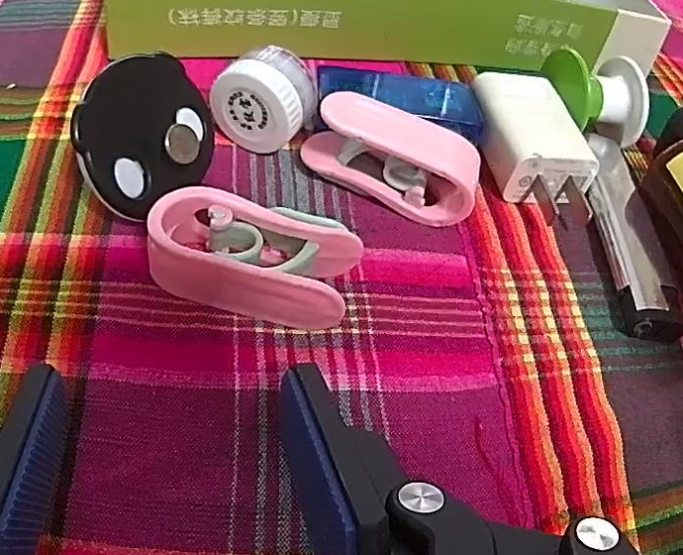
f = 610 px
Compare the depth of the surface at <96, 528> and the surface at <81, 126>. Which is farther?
the surface at <81, 126>
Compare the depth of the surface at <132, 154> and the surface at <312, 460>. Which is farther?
the surface at <132, 154>
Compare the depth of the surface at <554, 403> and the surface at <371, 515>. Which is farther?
the surface at <554, 403>
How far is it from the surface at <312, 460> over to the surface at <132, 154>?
8.6 centimeters
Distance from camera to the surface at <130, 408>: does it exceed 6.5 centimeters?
yep
